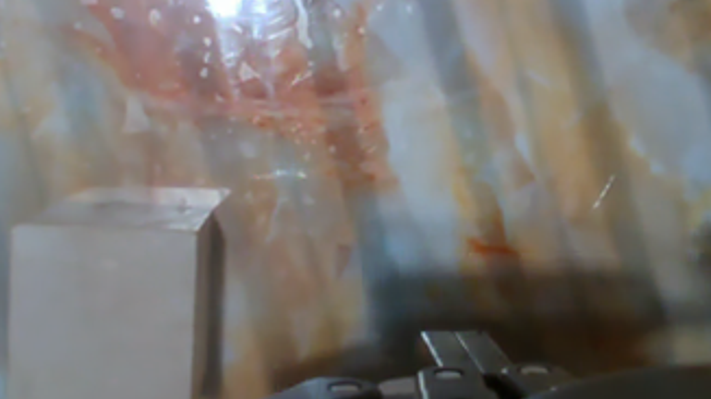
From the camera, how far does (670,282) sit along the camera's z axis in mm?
374

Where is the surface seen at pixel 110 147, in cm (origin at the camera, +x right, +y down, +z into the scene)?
(-9.0, -1.9, 35.7)

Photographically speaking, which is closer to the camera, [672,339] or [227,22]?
[227,22]

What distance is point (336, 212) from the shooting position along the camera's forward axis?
1.195 ft

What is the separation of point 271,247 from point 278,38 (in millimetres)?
77

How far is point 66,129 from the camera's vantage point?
355 millimetres

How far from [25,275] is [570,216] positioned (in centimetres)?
19.4

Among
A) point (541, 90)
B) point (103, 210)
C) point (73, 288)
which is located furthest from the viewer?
point (541, 90)

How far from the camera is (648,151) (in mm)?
368

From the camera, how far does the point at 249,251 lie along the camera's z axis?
0.36m

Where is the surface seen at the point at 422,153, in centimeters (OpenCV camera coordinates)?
(2.4, -1.7, 36.4)

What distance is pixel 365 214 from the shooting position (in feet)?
1.20

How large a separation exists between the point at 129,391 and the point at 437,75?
15.4cm

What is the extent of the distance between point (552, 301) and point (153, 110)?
163 mm

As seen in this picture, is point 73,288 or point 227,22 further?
point 227,22

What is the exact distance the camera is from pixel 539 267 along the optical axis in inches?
14.61

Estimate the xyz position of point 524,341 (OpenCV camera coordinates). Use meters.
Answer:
(0.062, 0.052, 0.374)

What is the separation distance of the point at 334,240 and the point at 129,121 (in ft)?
0.29

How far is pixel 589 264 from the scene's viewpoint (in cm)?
37.2

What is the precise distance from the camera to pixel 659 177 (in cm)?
37.0

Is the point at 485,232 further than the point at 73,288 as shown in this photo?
Yes

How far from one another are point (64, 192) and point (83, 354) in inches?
3.02

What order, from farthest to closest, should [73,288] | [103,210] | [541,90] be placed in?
[541,90]
[103,210]
[73,288]
